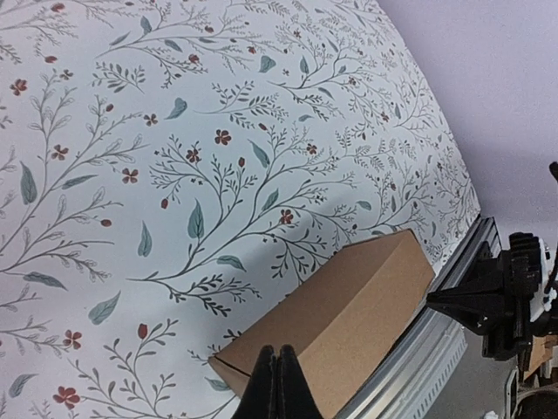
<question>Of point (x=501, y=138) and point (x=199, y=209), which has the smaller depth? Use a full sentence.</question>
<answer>Out of point (x=501, y=138) and point (x=199, y=209), closest to the camera is point (x=199, y=209).</answer>
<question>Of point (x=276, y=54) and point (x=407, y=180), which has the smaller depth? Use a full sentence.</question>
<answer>Out of point (x=276, y=54) and point (x=407, y=180), closest to the camera is point (x=276, y=54).</answer>
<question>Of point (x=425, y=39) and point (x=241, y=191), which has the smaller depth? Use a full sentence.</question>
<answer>Out of point (x=425, y=39) and point (x=241, y=191), closest to the camera is point (x=241, y=191).</answer>
